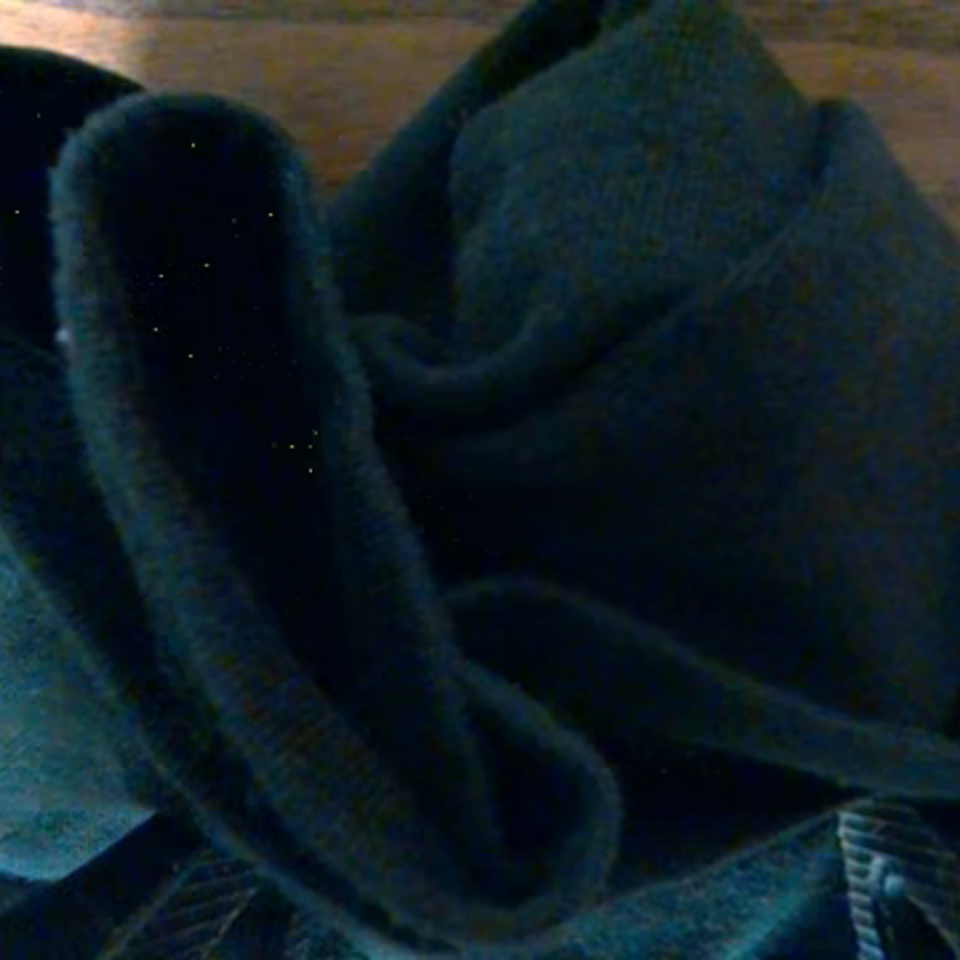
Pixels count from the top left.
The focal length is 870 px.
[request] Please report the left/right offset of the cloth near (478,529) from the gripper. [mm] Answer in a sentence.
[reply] In the left-right direction, the cloth is displaced from the claw by 9 mm to the left.
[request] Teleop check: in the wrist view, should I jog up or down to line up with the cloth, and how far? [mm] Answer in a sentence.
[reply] In the end effector frame, the vertical misalignment between the approach axis and the cloth is 37 mm up.
